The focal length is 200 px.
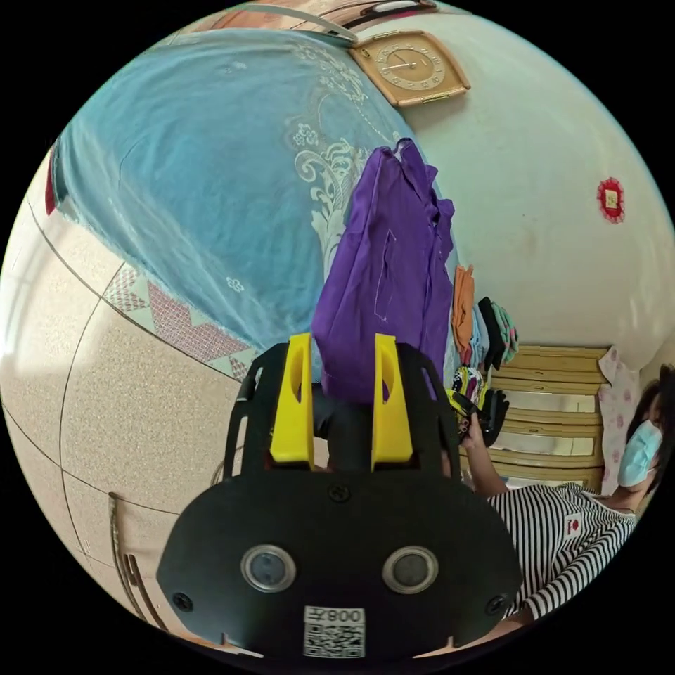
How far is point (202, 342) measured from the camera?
56.9cm

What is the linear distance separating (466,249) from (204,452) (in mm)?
1700

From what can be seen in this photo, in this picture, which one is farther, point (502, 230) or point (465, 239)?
point (465, 239)

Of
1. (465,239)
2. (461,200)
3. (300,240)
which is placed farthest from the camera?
(465,239)

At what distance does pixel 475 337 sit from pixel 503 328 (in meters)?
0.187

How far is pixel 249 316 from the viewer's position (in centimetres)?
25.2

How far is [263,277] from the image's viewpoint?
18.3 centimetres

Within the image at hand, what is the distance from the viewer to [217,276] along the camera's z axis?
0.185 meters

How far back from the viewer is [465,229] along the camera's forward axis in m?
0.898

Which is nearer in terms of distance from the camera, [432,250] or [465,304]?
[432,250]

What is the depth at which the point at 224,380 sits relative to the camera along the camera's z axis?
24.97 inches

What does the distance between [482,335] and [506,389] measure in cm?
87.8

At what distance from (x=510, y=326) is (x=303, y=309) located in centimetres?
124.2

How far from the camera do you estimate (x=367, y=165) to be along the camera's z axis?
0.867 feet

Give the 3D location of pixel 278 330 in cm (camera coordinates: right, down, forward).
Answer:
(-8.6, -1.4, 26.6)

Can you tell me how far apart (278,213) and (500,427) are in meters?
1.614

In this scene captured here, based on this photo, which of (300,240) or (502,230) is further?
(502,230)

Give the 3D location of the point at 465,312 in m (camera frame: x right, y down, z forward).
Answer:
(0.630, -0.143, 0.860)

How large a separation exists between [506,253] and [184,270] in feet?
4.855

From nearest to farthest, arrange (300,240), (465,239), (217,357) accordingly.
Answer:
(300,240) → (217,357) → (465,239)

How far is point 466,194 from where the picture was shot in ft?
2.345

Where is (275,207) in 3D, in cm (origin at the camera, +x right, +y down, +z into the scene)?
(-6.3, -13.1, 16.0)

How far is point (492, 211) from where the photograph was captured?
2.350 ft
